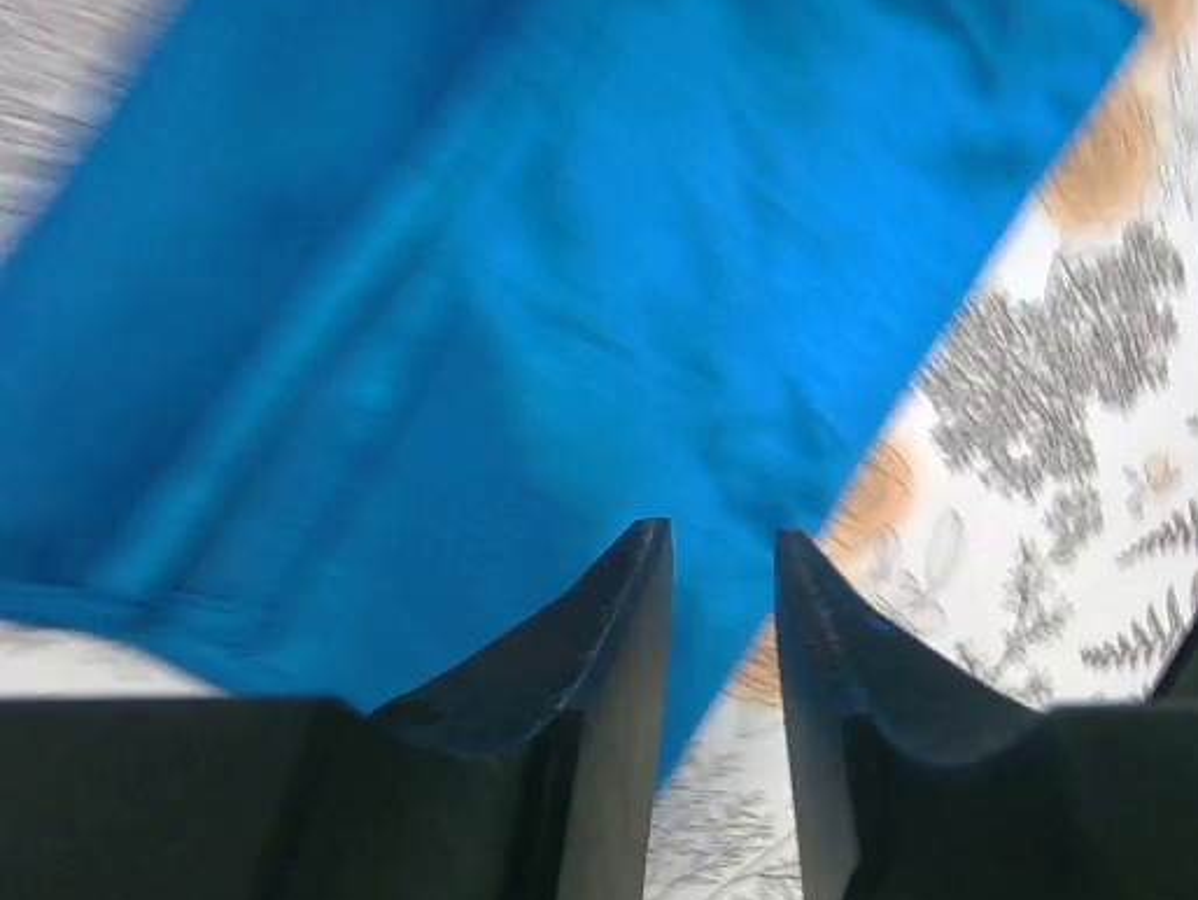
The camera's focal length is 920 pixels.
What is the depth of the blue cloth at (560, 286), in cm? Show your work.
Actual size: about 17.2 cm
Endpoints: (165, 36), (850, 470)
Apparent size = sqrt((850 - 165)^2 + (470 - 36)^2) = 811 px
Depth = focal length * actual size / apparent size = 920 * 17.2 / 811 = 19.5 cm
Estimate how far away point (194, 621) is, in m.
0.192
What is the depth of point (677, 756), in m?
0.083
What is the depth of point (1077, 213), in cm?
23.6
